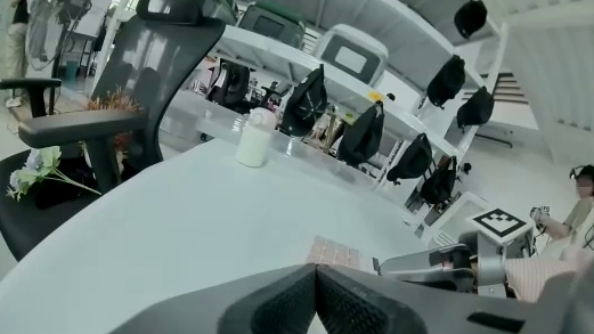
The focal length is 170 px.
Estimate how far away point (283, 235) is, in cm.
23.8
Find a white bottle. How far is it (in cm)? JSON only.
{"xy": [253, 139], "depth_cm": 37.2}
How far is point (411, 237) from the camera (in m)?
0.442
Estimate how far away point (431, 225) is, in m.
0.936
